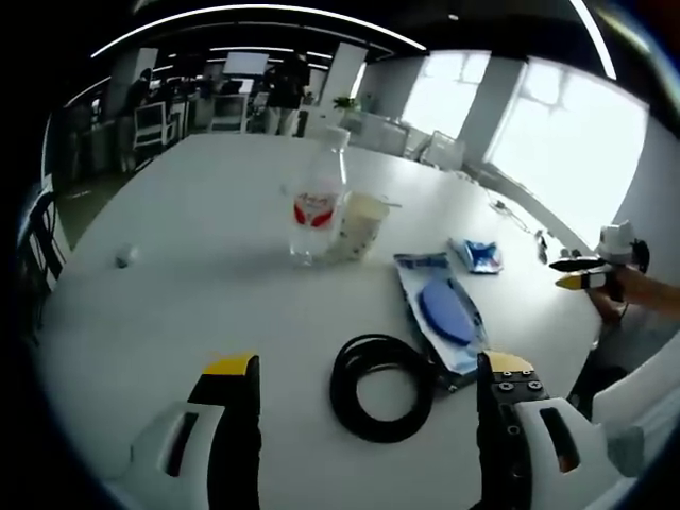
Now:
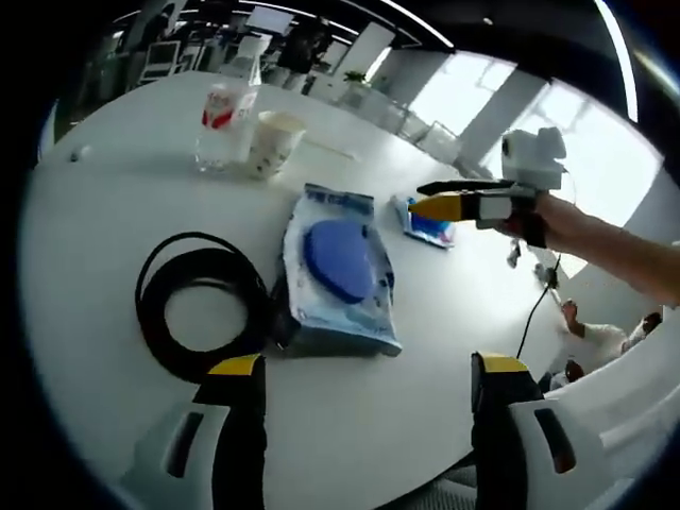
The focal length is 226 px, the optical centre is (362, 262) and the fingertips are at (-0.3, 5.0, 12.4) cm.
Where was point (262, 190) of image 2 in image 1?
[363, 271]
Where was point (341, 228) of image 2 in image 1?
[437, 288]
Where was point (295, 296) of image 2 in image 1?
[443, 356]
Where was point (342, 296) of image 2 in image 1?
[461, 343]
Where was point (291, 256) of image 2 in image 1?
[423, 326]
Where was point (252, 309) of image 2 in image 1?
[420, 376]
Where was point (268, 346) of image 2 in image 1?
[436, 394]
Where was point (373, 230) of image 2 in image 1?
[455, 280]
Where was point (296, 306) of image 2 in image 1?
[448, 362]
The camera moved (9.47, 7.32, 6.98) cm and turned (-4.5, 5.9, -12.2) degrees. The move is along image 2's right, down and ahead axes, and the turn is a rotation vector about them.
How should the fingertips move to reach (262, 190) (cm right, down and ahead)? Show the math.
Match in image 1: (363, 271)
Lens distortion: too large to triangulate
Depth by eye ≈ 25.4 cm
Right of the camera ≈ -12.5 cm
Down from the camera ≈ -9.0 cm
From the fingertips = (right, down, depth) - fingertips = (-12.5, -9.0, 25.4) - (-0.3, 5.0, 12.4) = (-12.2, -14.0, 13.0) cm
Would closing now pinch that exact spot? no
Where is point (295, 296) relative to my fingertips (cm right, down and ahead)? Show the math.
Match in image 1: (443, 356)
Lens distortion: too large to triangulate
Depth by eye ≈ 16.8 cm
Right of the camera ≈ -5.2 cm
Down from the camera ≈ 2.7 cm
From the fingertips = (right, down, depth) - fingertips = (-5.2, 2.7, 16.8) - (-0.3, 5.0, 12.4) = (-4.9, -2.3, 4.4) cm
Would closing now pinch that exact spot? no
